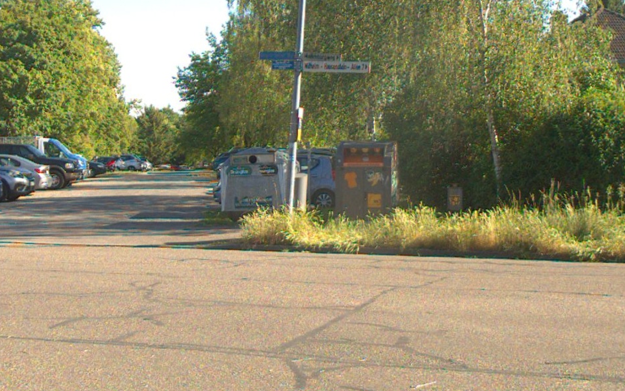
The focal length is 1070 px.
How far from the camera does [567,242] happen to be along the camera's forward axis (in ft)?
59.9

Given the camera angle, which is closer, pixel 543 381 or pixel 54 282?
pixel 543 381

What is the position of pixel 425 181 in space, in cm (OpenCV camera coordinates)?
(289, -36, 2762)

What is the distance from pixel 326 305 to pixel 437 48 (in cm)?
1441

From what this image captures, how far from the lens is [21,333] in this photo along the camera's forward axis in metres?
9.28

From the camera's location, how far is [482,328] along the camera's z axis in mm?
9788

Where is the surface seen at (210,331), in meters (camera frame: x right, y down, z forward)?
(-0.92, 1.16, 9.60)

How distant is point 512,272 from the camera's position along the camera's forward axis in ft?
49.7

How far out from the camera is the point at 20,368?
7792 mm

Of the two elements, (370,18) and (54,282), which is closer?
(54,282)

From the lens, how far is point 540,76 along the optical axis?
23264 millimetres

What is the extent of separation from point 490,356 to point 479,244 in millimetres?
10539

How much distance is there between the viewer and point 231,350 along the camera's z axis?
341 inches

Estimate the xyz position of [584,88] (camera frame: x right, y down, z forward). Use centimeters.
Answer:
(653, -245, 2602)

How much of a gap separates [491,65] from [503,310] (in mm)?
12184

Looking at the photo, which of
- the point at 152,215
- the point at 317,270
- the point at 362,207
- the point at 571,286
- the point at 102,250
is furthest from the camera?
the point at 152,215

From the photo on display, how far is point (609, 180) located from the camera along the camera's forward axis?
73.5 feet

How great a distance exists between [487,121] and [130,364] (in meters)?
18.0

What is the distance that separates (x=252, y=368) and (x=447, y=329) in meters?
2.43

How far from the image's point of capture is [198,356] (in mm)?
8349

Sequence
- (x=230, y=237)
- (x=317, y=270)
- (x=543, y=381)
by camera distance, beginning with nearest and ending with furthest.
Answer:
(x=543, y=381) < (x=317, y=270) < (x=230, y=237)

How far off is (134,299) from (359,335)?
3349mm

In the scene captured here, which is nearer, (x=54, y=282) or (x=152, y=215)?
(x=54, y=282)
